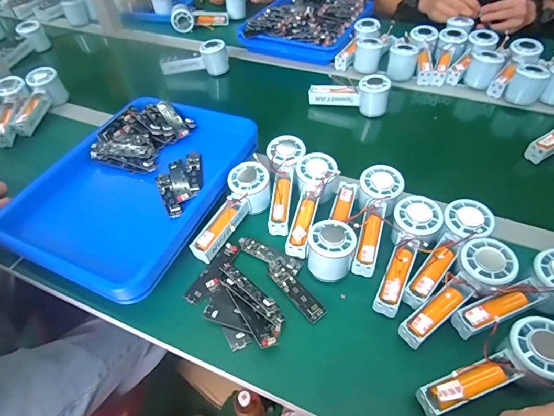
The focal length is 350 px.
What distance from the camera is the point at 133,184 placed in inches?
21.19

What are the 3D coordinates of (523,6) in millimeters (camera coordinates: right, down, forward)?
(557, -454, 801)

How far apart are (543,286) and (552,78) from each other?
0.460 metres

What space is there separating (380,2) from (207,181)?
0.859 meters

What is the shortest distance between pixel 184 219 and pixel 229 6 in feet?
2.497

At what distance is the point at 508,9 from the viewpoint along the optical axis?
2.641 feet

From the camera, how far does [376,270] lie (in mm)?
453

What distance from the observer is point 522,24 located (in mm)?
816

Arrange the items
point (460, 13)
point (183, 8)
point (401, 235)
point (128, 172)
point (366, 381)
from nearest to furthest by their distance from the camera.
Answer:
point (366, 381) → point (401, 235) → point (128, 172) → point (460, 13) → point (183, 8)

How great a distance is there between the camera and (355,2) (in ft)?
3.066

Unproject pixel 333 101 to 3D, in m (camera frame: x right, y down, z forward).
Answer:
(0.112, -0.209, 0.697)

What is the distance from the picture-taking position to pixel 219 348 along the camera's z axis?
39.9 centimetres

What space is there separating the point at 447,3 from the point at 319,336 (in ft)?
2.710

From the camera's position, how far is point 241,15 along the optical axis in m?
0.993

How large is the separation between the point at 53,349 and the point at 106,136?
35.0 centimetres

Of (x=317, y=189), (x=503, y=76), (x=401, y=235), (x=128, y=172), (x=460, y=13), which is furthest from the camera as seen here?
(x=460, y=13)

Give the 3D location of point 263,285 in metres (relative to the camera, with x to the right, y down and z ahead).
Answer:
(-0.017, 0.099, 0.451)

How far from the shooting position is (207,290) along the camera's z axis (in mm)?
447

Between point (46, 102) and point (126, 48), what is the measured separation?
390 mm

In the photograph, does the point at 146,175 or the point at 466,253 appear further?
the point at 146,175

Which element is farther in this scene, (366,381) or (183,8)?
(183,8)

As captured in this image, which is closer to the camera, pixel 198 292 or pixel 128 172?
pixel 198 292

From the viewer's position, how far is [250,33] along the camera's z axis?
0.819 m
